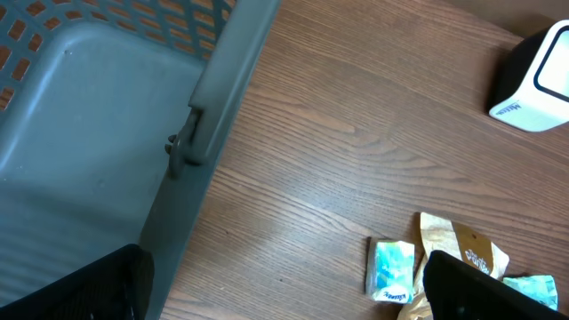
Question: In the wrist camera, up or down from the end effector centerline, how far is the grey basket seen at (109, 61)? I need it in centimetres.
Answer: 2.7 centimeters up.

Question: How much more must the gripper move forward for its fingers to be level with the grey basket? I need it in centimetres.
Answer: 29.5 centimeters.

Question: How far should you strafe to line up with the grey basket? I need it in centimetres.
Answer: 21.4 centimeters left.

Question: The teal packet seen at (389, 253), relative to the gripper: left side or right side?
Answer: Right.

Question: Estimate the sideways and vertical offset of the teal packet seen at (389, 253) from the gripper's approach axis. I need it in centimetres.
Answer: 12.9 centimeters right / 18.7 centimeters down.

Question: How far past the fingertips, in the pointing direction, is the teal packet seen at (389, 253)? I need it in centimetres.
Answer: 19.8 centimeters.

